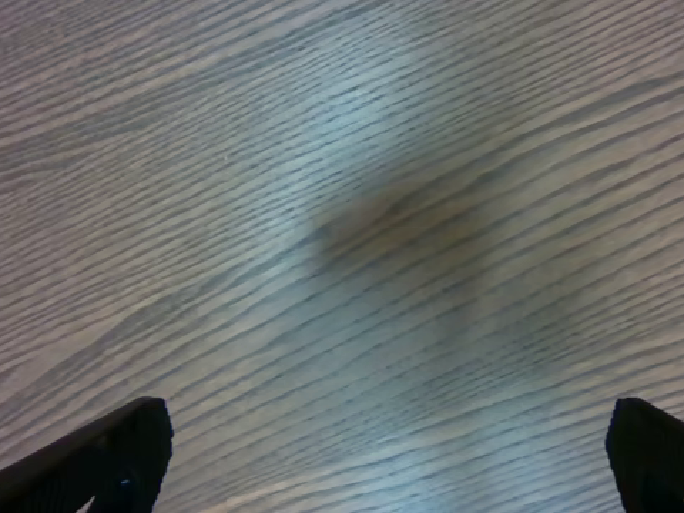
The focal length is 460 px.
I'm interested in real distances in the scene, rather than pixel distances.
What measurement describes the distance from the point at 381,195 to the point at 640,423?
159mm

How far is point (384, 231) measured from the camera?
22.6 cm

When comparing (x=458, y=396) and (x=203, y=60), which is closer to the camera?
(x=203, y=60)

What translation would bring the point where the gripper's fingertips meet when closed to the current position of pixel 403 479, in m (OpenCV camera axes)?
(0.027, 0.089, 0.159)

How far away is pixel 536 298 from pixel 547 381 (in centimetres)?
4.6

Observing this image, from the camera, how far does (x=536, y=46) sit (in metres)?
0.201

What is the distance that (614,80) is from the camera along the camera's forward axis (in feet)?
0.655

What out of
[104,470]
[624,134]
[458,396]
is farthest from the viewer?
[458,396]

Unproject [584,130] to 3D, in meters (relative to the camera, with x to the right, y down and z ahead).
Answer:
(0.114, -0.059, 0.206)

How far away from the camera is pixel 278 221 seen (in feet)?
0.757

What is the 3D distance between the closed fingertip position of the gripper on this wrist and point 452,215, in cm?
14.5

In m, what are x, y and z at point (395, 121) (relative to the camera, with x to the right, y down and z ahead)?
(0.025, -0.063, 0.215)

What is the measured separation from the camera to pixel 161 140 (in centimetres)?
22.8

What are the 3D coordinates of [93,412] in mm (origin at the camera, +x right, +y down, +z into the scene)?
(-135, 86, 264)

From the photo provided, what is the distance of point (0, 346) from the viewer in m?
0.262

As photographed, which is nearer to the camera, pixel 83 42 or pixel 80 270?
pixel 83 42

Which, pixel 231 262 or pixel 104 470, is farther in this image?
pixel 231 262

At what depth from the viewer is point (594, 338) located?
22.6 cm

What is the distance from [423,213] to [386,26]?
8.7 centimetres

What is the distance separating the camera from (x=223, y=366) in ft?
0.823

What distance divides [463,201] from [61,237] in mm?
202

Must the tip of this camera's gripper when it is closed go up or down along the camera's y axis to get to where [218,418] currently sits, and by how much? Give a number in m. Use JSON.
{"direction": "down", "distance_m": 0.053}

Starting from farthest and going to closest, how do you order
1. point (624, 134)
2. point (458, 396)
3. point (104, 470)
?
point (458, 396) → point (624, 134) → point (104, 470)

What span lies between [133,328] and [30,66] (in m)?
0.134

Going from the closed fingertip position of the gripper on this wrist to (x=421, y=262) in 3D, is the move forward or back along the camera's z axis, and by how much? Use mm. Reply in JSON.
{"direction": "forward", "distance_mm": 133}

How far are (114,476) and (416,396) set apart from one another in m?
0.183

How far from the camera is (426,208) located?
0.727 ft
